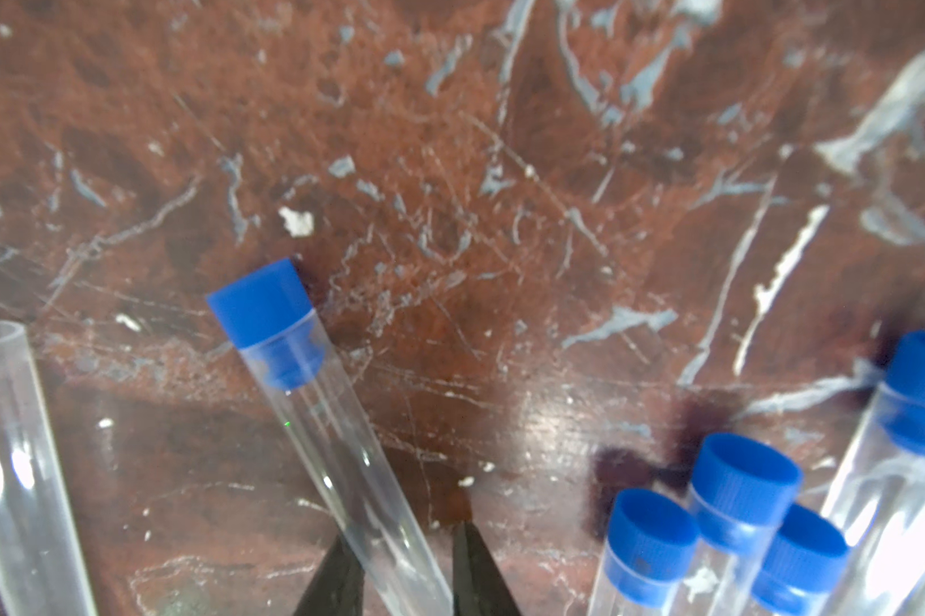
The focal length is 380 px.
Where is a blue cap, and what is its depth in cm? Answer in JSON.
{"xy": [806, 556], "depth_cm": 7.7}
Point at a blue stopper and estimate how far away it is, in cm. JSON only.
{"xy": [263, 309], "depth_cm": 7.1}
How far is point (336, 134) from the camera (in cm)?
6.7
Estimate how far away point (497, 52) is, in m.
0.062
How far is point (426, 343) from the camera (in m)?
0.079
